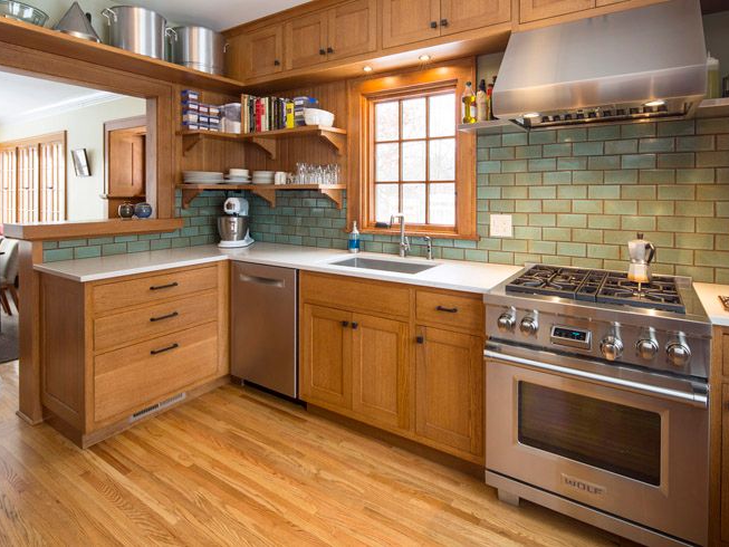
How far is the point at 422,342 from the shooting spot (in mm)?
2277

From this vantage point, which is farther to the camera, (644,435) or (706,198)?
(706,198)

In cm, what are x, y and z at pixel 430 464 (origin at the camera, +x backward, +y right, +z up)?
(-233, 33, -96)

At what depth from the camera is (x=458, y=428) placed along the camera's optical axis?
7.21ft

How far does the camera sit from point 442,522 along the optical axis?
191cm

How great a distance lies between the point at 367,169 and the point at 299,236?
78cm

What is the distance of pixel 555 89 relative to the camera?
188cm

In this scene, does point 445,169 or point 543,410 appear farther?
point 445,169

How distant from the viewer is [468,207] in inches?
107

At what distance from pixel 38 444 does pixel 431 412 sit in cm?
206

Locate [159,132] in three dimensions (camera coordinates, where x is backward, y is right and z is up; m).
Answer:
(-3.25, -1.42, 0.98)

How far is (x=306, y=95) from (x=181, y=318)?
1781 millimetres

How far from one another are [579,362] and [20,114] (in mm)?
8561

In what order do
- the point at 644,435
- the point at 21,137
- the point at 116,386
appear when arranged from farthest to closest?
the point at 21,137 > the point at 116,386 > the point at 644,435

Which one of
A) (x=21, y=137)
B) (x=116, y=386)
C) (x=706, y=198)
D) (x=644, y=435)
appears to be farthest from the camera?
(x=21, y=137)

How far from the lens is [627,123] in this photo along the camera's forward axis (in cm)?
218

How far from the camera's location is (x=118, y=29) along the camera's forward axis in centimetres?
282

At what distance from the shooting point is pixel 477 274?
238 cm

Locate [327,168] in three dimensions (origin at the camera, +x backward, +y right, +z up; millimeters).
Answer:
(-3250, -256, 733)

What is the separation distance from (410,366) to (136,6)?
112 inches

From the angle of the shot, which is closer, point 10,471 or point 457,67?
point 10,471

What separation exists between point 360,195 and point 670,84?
1890 mm

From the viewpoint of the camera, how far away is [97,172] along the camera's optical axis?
5.90 meters
